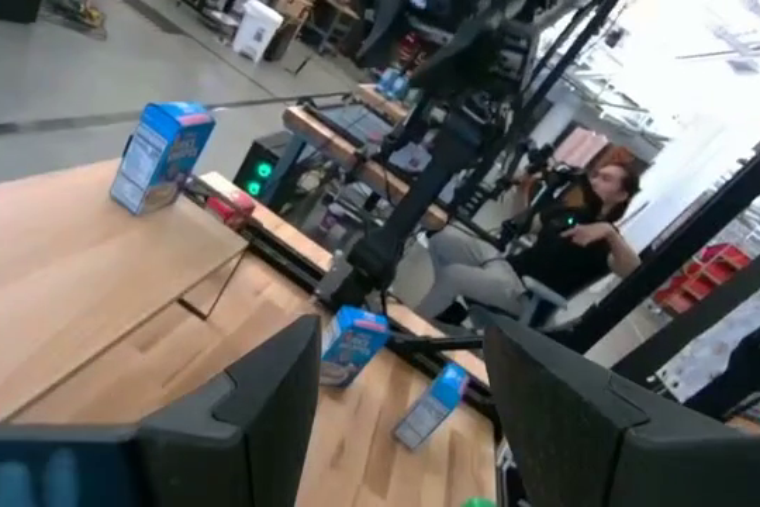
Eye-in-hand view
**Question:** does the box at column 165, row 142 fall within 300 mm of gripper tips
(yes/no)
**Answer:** no

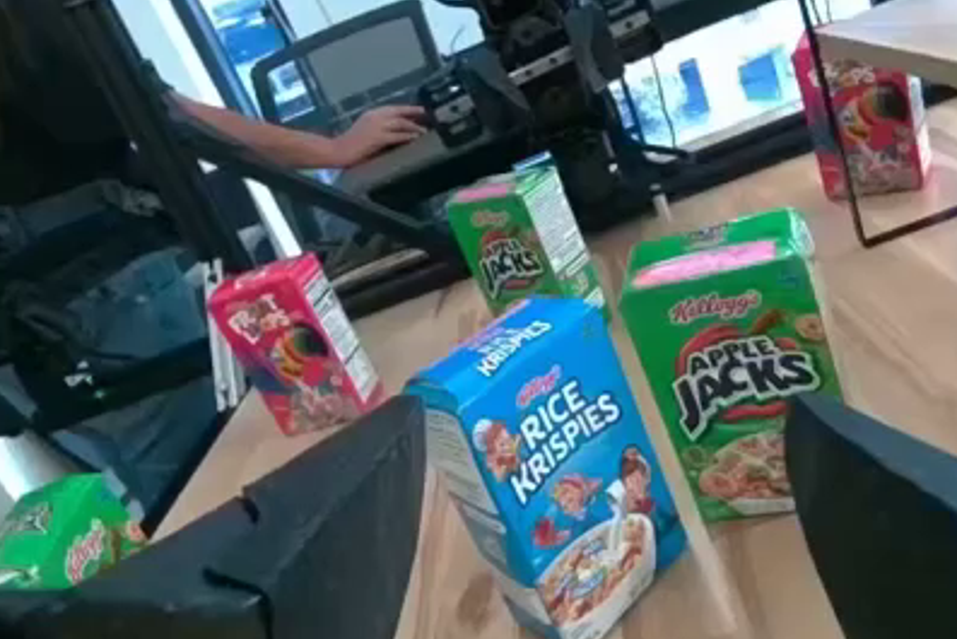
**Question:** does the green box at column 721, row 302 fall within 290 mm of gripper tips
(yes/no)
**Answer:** yes

